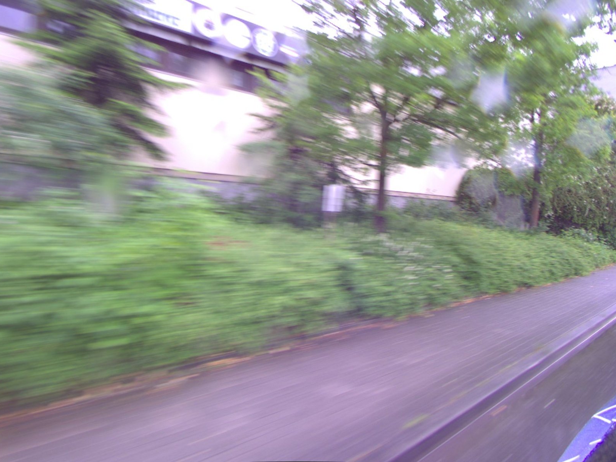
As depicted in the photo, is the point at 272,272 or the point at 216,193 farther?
the point at 216,193

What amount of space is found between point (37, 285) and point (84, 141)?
114 inches

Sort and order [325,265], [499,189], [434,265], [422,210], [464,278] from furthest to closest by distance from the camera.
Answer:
1. [499,189]
2. [422,210]
3. [464,278]
4. [434,265]
5. [325,265]

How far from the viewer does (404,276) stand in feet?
20.0

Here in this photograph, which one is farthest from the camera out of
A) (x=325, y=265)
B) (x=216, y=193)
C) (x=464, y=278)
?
(x=216, y=193)

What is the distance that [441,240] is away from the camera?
837 cm

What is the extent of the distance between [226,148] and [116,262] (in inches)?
271

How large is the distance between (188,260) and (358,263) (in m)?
2.82

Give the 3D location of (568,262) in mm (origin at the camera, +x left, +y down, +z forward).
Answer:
(-7586, 876, 11317)

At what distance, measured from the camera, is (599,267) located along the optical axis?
1397 centimetres

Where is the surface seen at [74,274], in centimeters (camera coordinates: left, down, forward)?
(203, 36, 328)

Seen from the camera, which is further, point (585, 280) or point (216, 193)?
point (585, 280)

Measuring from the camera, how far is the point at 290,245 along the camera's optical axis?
5.30m

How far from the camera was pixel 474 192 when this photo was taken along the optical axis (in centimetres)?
1662

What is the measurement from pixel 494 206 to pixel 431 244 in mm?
8283

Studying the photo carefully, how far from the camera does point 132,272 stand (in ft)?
12.9

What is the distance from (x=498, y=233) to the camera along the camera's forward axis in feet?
37.1

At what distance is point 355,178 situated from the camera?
13151 millimetres

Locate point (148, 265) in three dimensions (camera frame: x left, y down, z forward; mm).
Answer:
(1643, 340, 3907)

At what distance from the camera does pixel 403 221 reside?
1069 cm

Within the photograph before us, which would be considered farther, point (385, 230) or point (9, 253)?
point (385, 230)

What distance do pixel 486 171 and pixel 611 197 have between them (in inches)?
243

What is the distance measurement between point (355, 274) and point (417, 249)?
175 cm
